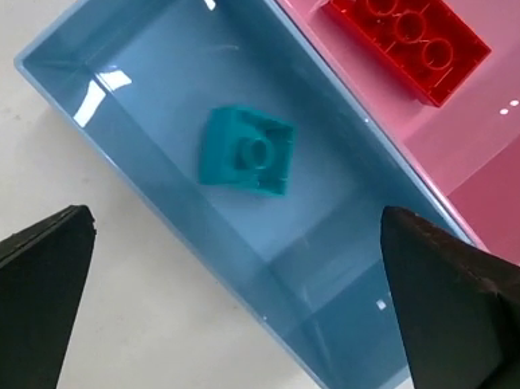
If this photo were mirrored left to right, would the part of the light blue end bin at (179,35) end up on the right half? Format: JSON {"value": "yes"}
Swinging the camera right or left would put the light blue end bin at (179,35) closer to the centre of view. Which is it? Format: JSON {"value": "left"}
